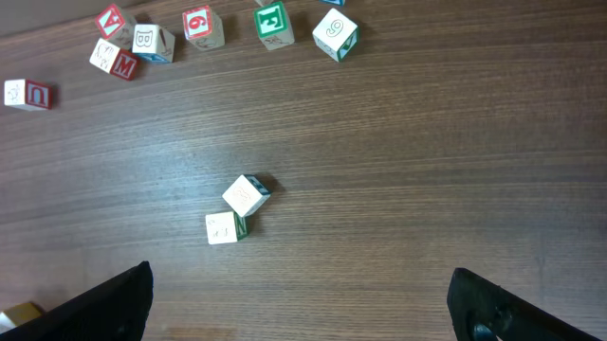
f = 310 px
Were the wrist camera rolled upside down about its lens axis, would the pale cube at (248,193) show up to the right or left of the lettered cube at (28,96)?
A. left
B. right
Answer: A
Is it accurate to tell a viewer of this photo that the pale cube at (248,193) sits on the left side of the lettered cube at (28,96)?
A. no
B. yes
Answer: A
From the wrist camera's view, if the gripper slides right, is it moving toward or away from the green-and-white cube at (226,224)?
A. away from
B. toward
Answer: A
